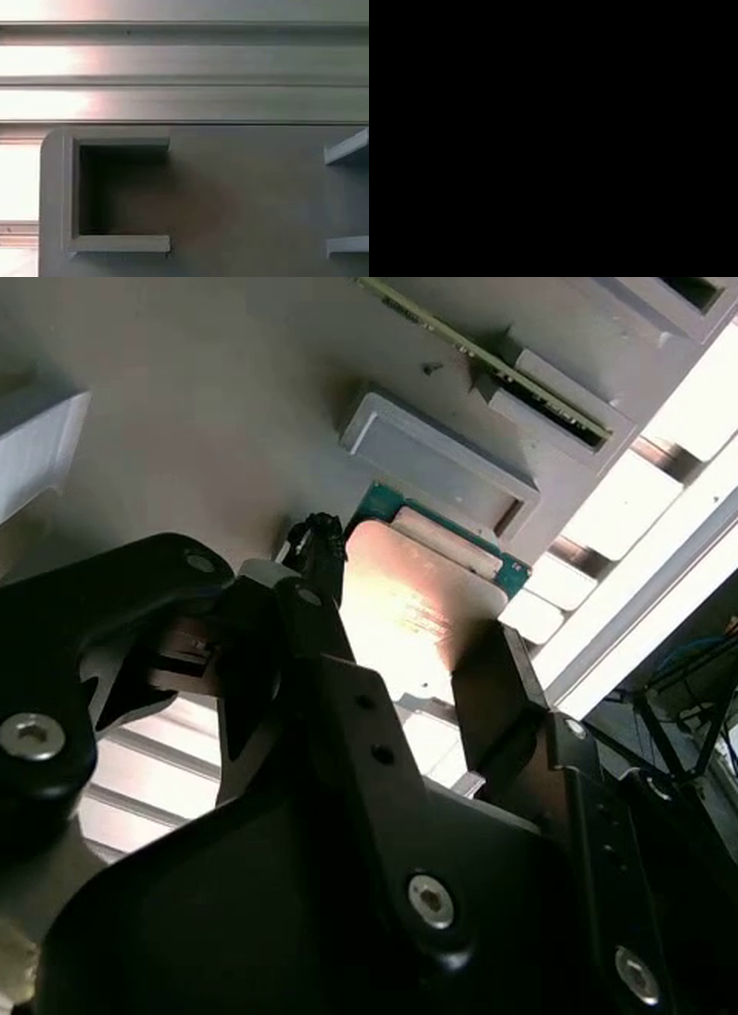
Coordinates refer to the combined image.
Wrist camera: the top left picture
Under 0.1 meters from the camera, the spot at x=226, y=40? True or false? false
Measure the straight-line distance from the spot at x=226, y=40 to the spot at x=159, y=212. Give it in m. Around 0.075 meters.
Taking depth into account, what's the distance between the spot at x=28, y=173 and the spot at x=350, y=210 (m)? Just about 0.123 meters.
